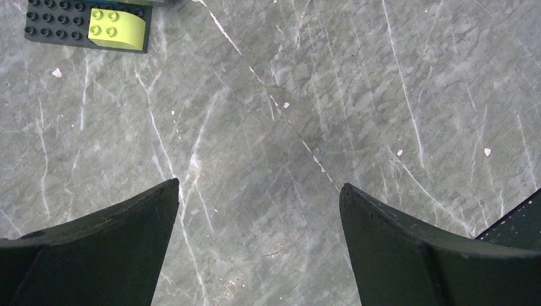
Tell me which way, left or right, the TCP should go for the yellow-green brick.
Left

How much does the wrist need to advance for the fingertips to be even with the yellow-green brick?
19.5 cm

